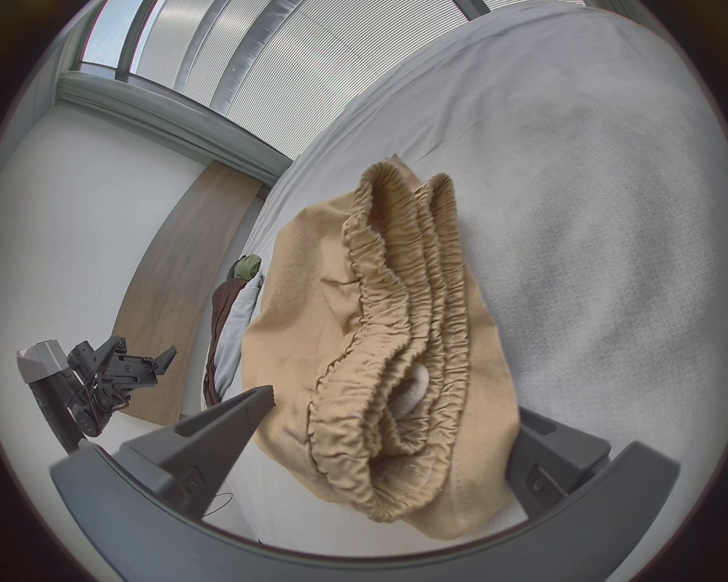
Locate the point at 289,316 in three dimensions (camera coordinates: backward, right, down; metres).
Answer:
(-0.159, -0.062, 0.021)

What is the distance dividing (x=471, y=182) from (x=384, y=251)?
8.5cm

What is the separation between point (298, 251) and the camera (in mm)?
164

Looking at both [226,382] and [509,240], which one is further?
[226,382]

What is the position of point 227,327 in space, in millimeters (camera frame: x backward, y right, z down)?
(-405, -322, 85)

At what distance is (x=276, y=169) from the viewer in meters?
1.095

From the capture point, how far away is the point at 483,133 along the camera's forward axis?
0.110 meters

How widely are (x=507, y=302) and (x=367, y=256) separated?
0.067 metres

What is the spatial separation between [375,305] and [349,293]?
0.021 m

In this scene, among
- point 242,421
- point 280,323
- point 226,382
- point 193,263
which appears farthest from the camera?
point 193,263

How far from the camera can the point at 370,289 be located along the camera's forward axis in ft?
0.301

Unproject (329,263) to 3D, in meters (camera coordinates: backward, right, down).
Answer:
(-0.134, -0.023, -0.019)

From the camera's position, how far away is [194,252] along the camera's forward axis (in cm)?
80.7

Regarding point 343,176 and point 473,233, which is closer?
point 473,233

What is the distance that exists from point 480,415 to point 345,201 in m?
0.157

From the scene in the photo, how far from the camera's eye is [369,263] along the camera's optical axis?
8.8cm

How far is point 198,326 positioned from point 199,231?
0.508 metres

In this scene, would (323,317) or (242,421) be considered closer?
(242,421)

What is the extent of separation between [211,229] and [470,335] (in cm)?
125.6

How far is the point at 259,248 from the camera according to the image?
0.587 m

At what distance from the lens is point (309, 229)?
164 mm

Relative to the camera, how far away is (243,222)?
3.421 feet

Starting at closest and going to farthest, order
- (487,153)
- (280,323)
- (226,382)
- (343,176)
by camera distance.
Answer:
(487,153)
(280,323)
(343,176)
(226,382)
